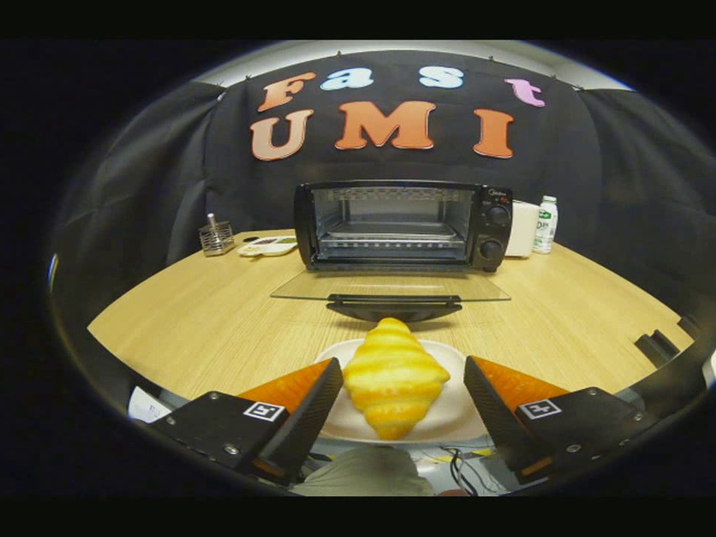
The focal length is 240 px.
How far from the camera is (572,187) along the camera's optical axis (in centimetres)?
62.1

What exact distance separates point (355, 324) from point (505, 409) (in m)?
0.232

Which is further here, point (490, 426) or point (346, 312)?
point (346, 312)

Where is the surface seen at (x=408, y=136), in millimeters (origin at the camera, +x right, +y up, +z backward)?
(158, 557, -742)

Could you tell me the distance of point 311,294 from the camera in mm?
373

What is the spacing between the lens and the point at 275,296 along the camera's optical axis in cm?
37.4

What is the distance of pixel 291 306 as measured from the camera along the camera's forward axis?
342 millimetres

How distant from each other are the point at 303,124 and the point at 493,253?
0.907 meters

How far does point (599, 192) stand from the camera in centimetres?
56.5

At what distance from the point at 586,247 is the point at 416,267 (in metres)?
0.924

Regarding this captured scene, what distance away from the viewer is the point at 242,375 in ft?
0.652

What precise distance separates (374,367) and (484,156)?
2.949 ft

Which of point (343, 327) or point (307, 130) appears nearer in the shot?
point (343, 327)

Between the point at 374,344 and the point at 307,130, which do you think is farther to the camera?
the point at 307,130

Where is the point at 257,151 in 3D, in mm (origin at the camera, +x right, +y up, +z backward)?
(-476, 586, -873)

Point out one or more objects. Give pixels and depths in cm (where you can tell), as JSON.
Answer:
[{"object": "white tray", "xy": [268, 245], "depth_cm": 64.2}, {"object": "plastic bottle", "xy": [545, 224], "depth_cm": 45.4}, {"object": "black toaster oven", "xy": [496, 227], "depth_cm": 33.5}, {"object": "black handle", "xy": [394, 306], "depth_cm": 25.8}, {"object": "white plate", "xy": [459, 419], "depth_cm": 13.2}, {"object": "small wire holder", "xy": [216, 238]}]

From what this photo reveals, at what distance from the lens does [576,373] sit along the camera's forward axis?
13.4cm

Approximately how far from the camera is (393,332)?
0.208m
